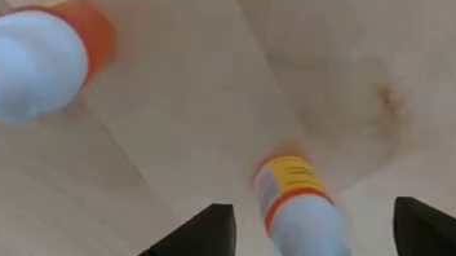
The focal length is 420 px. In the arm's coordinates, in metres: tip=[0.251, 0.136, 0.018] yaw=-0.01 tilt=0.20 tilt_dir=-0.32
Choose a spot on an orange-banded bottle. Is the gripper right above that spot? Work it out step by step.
Orange-banded bottle: at (304, 221)
Spot straight below the gripper: (315, 212)
Gap right in the picture ~ -0.006 m
Gap up in the picture ~ 0.006 m (measured in the arm's xy plane; from this camera angle, the point appears below the landing spot)
Picture right, in the arm's axes = (cos(yaw), sin(yaw)) = (cos(-0.01), sin(-0.01)) = (1.000, -0.010)
Picture up, in the arm's axes = (-sin(yaw), cos(yaw)) = (0.010, 1.000)
Move = gap right * picture right + gap up * picture up = -0.006 * (1.000, -0.010) + 0.006 * (0.010, 1.000) = (-0.006, 0.006) m
Target = tip + move = (0.251, 0.136) + (-0.006, 0.006) = (0.245, 0.142) m
Length of the move = sqrt((-0.006)**2 + 0.006**2) = 0.008 m
Lined up (within 0.02 m)? 0.008 < 0.02, so yes
